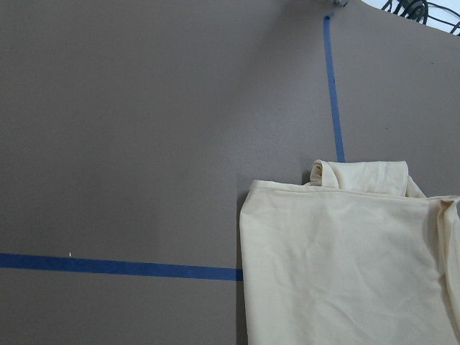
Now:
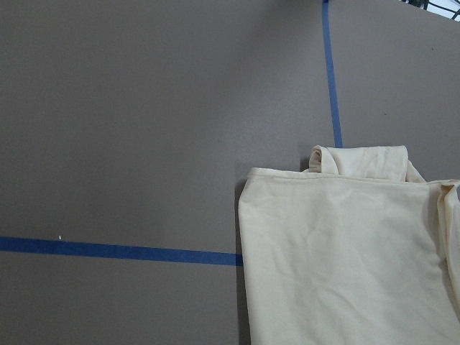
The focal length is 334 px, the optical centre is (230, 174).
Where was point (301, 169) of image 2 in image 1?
[302, 183]
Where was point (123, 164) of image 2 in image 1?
[128, 175]
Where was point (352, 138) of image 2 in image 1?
[354, 152]
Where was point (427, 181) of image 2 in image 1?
[427, 196]
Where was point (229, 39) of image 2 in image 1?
[234, 55]
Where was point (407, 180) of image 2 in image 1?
[407, 195]
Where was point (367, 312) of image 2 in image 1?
[365, 325]
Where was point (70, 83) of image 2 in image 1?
[80, 95]
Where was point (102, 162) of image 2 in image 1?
[108, 172]
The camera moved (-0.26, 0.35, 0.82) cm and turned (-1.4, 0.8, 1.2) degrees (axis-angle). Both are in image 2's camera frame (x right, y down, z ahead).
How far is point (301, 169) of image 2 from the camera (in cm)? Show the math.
Same point in image 1: (302, 183)
Lens distortion: small
Without the rotation = (302, 183) rotated by (1.4, -0.8, -1.2) degrees = (297, 173)
Shift in x = 297 - 301 = -4 px, too small to triangulate
Depth ≈ 34.4 cm
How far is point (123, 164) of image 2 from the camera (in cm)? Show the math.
Same point in image 1: (128, 175)
Lens distortion: small
Without the rotation = (128, 175) rotated by (1.4, -0.8, -1.2) degrees = (123, 169)
Shift in y = 169 - 164 = 5 px, too small to triangulate
Depth ≈ 28.4 cm
